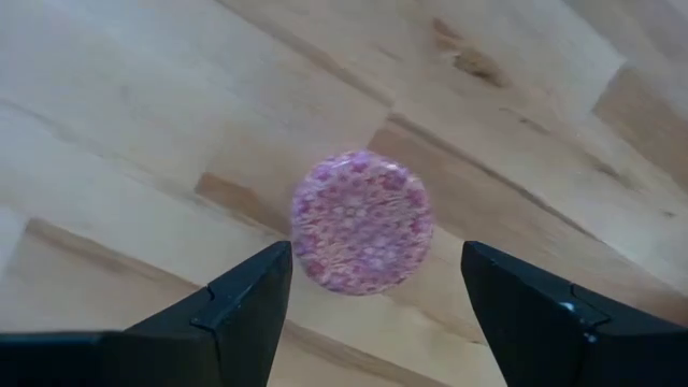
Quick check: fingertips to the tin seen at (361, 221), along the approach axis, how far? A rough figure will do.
3 cm
